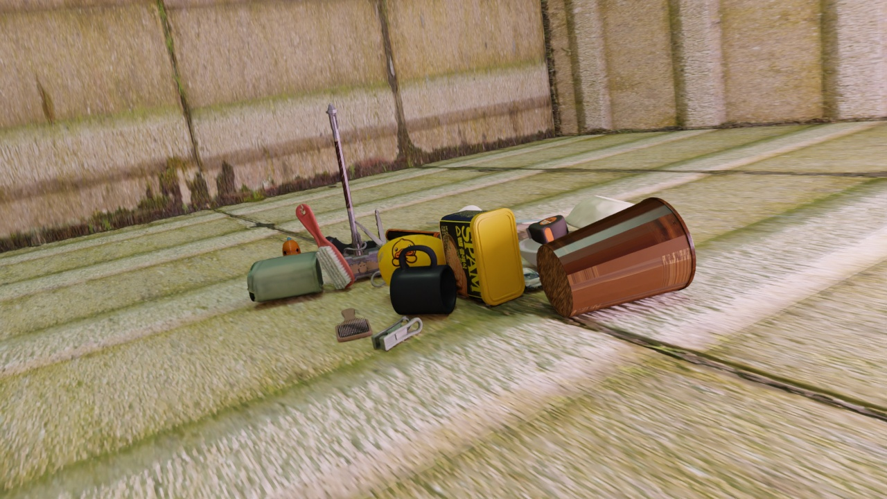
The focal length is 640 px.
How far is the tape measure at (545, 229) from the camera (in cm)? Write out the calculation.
Opposite edges: (529, 237), (566, 223)
Physical span across the line of sight ≈ 6.6 cm
Span in pixels = √((566 - 529)² + (237 - 223)²) = 40 px
Distance = focal length × physical span / span in pixels = 640 × 6.6 / 40 = 105.6 cm
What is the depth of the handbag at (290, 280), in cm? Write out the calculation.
Opposite edges: (247, 283), (321, 270)
Physical span across the line of sight ≈ 13.5 cm
Span in pixels = √((321 - 247)² + (283 - 270)²) = 75 px
Distance = focal length × physical span / span in pixels = 640 × 13.5 / 75 = 115.2 cm
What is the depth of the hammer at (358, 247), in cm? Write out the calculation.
Opposite edges: (326, 111), (376, 255)
Physical span across the line of sight ≈ 27.8 cm
Span in pixels = √((376 - 326)² + (255 - 111)²) = 152 px
Distance = focal length × physical span / span in pixels = 640 × 27.8 / 152 = 117.1 cm
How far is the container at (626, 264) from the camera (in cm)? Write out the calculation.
Opposite edges: (539, 274), (691, 236)
Physical span across the line of sight ≈ 20.9 cm
Span in pixels = √((691 - 539)² + (274 - 236)²) = 157 px
Distance = focal length × physical span / span in pixels = 640 × 20.9 / 157 = 85.2 cm
